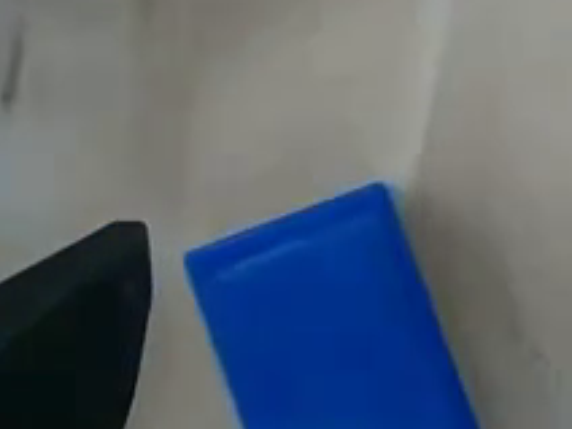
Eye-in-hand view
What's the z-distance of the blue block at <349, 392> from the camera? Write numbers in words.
Thirteen centimetres
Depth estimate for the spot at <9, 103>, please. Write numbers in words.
Sixteen centimetres
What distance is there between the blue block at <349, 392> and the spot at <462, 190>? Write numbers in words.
Four centimetres
